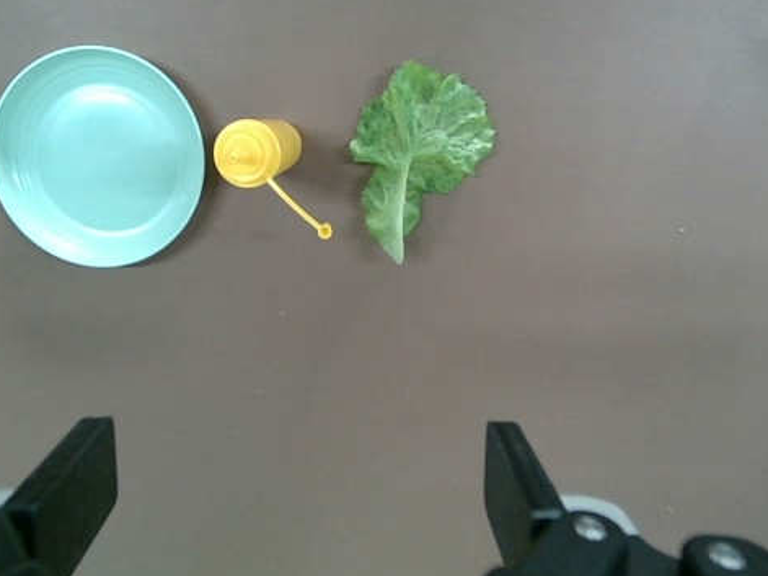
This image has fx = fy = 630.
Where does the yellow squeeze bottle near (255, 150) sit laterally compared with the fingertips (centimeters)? Just about 5.0 centimeters to the left.
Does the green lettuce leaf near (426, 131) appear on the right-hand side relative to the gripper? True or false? True.
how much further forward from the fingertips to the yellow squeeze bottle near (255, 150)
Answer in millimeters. Approx. 277 millimeters.
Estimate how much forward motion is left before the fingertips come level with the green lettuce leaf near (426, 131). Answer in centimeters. Around 40.1 centimeters forward.
